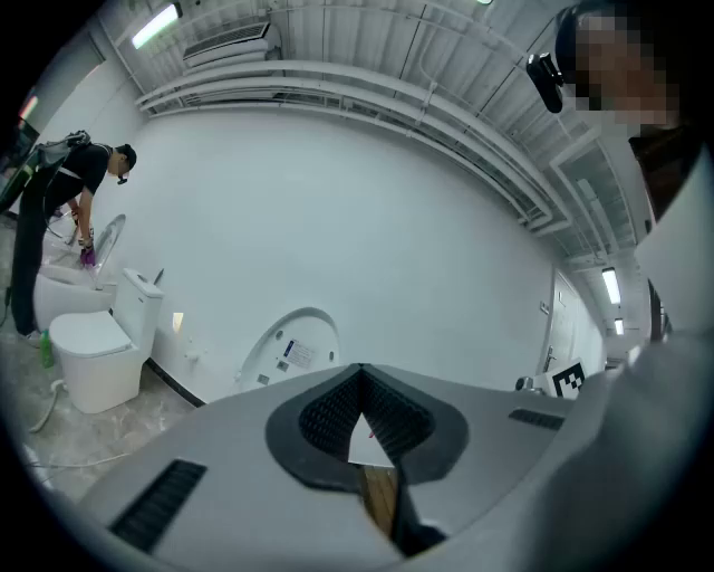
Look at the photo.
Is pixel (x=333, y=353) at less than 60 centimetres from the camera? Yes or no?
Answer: No.
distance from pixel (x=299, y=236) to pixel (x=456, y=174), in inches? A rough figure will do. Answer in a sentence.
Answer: The distance of pixel (x=299, y=236) from pixel (x=456, y=174) is about 59 inches.
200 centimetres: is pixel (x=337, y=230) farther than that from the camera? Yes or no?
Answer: No.
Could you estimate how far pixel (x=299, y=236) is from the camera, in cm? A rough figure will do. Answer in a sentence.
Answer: Looking through the camera, pixel (x=299, y=236) is about 97 centimetres away.
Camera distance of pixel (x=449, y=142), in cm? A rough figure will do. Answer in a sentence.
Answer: The camera is separated from pixel (x=449, y=142) by 119 centimetres.
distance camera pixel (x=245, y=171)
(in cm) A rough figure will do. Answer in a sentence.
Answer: The distance from the camera to pixel (x=245, y=171) is 98 centimetres.
